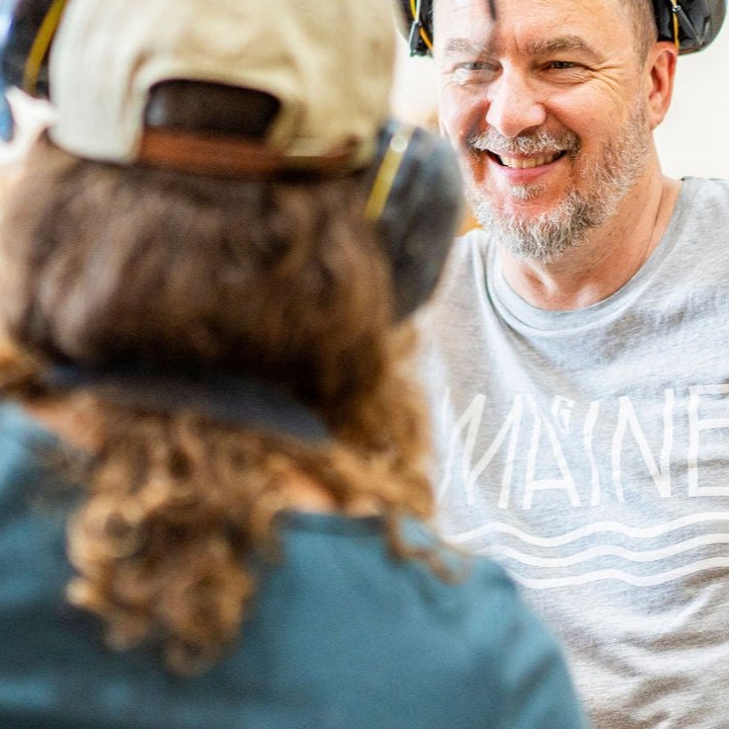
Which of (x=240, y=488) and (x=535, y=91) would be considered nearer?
(x=240, y=488)

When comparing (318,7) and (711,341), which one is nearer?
(318,7)

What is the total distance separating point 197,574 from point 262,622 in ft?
0.14

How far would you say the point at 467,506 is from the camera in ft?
5.43

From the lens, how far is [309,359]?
916 millimetres

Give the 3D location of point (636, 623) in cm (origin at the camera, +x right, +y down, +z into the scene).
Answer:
(24, 23, 155)

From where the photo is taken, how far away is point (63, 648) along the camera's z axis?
87 centimetres

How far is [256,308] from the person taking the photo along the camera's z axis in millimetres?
882

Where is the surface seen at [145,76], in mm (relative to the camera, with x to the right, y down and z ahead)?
(-114, -149, 879)

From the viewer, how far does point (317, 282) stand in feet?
2.95

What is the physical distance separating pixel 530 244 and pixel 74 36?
0.82m

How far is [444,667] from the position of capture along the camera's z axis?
0.88 m

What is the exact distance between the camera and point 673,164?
19.1ft

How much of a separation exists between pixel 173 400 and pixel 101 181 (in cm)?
12

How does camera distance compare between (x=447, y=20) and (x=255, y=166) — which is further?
(x=447, y=20)

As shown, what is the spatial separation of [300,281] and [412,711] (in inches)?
8.9

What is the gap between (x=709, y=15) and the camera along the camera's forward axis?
5.80 feet

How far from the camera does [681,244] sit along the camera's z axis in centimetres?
168

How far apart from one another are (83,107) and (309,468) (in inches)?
8.9

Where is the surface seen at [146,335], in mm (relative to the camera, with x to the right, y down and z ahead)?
(-112, -15, 879)

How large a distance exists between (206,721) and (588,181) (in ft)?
3.05
